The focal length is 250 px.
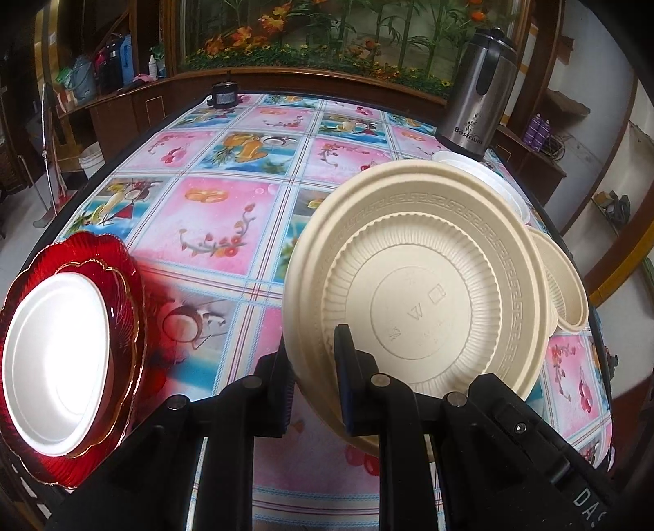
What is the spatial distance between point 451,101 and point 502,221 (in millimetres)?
467

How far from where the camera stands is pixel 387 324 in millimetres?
137

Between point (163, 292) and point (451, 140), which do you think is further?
point (451, 140)

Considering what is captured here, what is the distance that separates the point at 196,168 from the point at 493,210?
0.327 meters

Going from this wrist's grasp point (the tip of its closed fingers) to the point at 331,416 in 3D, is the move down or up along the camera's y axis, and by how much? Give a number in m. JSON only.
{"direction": "down", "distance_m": 0.028}

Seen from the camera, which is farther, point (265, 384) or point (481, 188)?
point (481, 188)

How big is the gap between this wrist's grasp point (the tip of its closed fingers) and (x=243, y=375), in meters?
0.062

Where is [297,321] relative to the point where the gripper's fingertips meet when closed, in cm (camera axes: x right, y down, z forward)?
(-0.7, -1.3, -3.1)

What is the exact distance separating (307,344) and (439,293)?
9.1cm

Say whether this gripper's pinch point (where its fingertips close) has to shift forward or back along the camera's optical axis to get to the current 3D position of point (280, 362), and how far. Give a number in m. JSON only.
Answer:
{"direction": "back", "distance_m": 0.038}

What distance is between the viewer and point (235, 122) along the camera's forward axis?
0.393 m

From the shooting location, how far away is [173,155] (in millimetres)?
312

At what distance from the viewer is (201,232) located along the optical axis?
0.223 m

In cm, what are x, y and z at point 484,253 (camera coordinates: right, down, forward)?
(10.8, -0.9, 13.3)

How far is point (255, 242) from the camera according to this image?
222 millimetres

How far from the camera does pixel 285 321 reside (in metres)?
0.099

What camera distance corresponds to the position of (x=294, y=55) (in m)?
0.929

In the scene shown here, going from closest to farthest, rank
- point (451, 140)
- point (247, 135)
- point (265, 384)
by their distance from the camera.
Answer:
point (265, 384) < point (247, 135) < point (451, 140)

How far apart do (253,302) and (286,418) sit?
122 millimetres

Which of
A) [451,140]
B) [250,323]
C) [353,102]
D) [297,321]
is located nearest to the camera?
[297,321]

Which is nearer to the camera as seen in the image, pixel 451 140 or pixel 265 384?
pixel 265 384

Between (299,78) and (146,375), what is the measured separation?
1296mm

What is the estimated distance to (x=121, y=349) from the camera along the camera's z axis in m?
0.119

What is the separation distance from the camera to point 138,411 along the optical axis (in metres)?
0.120

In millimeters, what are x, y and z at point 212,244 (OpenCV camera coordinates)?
(-93, -22, 216)

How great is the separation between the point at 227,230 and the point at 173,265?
6.1 centimetres

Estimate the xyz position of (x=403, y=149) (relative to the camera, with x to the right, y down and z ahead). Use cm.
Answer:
(15.7, -20.9, 39.0)
